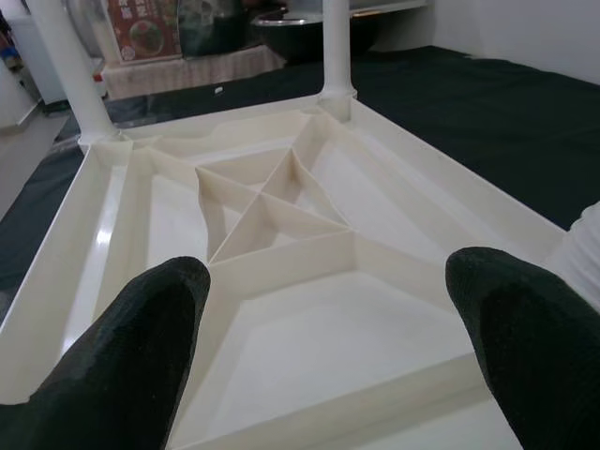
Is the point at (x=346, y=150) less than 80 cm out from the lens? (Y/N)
Y
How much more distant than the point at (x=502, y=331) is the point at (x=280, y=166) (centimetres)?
29.6 cm
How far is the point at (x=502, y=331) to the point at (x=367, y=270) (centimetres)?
19.0 cm
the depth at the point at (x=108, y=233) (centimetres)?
31.9 cm
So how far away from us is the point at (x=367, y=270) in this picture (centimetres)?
26.9 cm
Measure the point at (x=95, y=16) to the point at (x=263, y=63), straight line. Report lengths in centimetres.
48.9 cm
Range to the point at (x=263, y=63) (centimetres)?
118.2 cm
